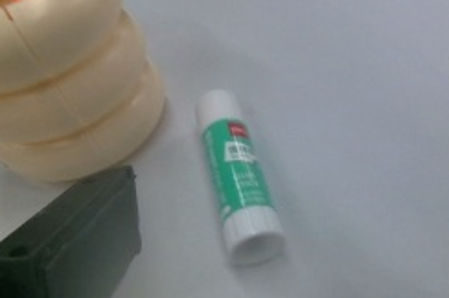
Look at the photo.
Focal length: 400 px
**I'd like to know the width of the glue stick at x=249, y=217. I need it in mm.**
21

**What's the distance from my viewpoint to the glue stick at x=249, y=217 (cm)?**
17

